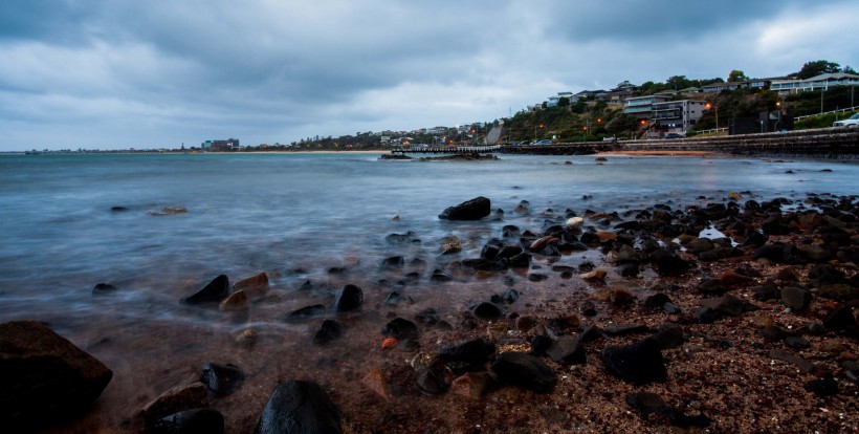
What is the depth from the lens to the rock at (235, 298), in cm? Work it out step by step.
Edge pixels: (219, 305), (247, 297)
Actual size across the view ≈ 30.3 cm
Size in the image = sqrt((247 - 219)^2 + (305 - 297)^2) = 29 px
Focal length ≈ 450 px
Distance = focal length * actual size / size in the image = 450 * 30.3 / 29 = 470.2 cm
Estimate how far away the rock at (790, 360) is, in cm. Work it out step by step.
Edge pixels: (771, 350), (812, 369)
Actual size across the view ≈ 29.4 cm
Size in the image = sqrt((812 - 771)^2 + (369 - 350)^2) = 45 px
Distance = focal length * actual size / size in the image = 450 * 29.4 / 45 = 294.0 cm
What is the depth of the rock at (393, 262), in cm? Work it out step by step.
Edge pixels: (380, 262), (404, 261)
Actual size across the view ≈ 33.1 cm
Size in the image = sqrt((404 - 380)^2 + (262 - 261)^2) = 24 px
Distance = focal length * actual size / size in the image = 450 * 33.1 / 24 = 620.6 cm
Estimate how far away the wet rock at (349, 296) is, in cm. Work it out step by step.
Edge pixels: (336, 298), (364, 298)
Actual size across the view ≈ 27.8 cm
Size in the image = 364 - 336 = 28 px
Distance = focal length * actual size / size in the image = 450 * 27.8 / 28 = 446.8 cm
